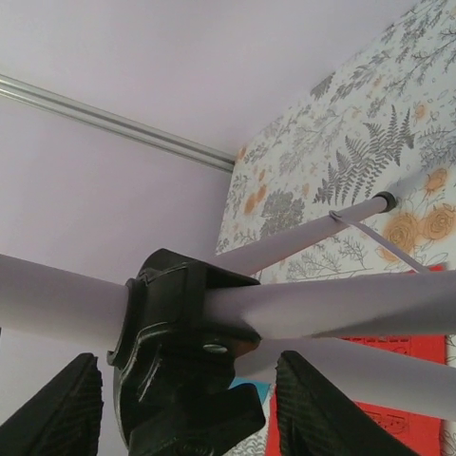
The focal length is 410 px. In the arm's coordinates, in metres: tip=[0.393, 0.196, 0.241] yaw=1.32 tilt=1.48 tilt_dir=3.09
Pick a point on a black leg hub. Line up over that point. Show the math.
Black leg hub: at (182, 343)
Spot straight below the gripper: (212, 381)
Error right in the image ≈ 0.002 m
Error up in the image ≈ 0.007 m
Image right, in the arm's axes = (cos(yaw), sin(yaw)) = (cos(1.32), sin(1.32)) = (0.248, 0.969)
Image up, in the arm's axes = (-sin(yaw), cos(yaw)) = (-0.969, 0.248)
Move = error right × image right + error up × image up = 0.002 × (0.248, 0.969) + 0.007 × (-0.969, 0.248) = (-0.006, 0.004) m
Goal = tip + move = (0.393, 0.196) + (-0.006, 0.004) = (0.387, 0.200) m
Distance to move = √((-0.006)² + 0.004²) = 0.007 m
Lined up already (within 0.02 m)? 0.007 < 0.02, so yes
